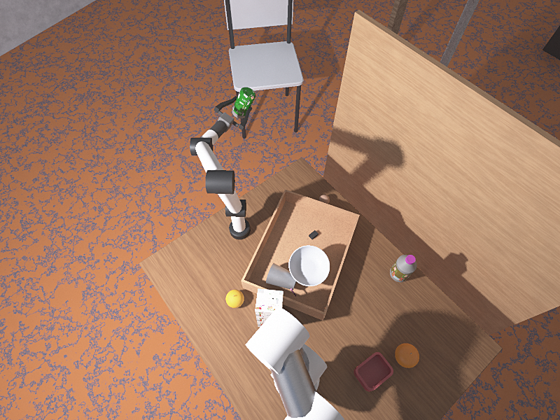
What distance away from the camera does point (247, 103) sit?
1.390 m

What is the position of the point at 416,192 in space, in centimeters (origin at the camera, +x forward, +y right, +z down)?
(141.2, 52.6, -6.6)

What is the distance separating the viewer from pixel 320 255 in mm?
1280

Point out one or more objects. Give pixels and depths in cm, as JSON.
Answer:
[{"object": "cup", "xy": [281, 277], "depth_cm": 125.1}, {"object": "jar", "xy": [243, 102], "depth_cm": 138.8}, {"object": "box", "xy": [267, 304], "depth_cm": 106.9}, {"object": "bowl", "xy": [309, 265], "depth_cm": 128.4}]

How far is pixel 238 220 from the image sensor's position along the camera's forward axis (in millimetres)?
1296

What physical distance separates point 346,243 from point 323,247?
0.087 meters

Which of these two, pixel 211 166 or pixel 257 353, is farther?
pixel 211 166

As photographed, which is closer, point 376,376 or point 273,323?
point 273,323

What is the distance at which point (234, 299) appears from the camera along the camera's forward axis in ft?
4.022

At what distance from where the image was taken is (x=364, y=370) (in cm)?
116.8

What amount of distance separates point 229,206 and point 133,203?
1474mm

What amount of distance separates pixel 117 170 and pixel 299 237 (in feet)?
5.450

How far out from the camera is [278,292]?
108.6 cm

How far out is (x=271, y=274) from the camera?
1.253 m

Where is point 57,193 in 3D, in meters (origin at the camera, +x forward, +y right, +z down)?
(2.406, -1.460, -0.108)

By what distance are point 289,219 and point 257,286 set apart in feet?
1.068

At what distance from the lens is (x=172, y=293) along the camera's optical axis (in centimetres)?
129.1

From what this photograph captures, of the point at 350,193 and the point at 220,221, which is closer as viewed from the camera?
the point at 220,221
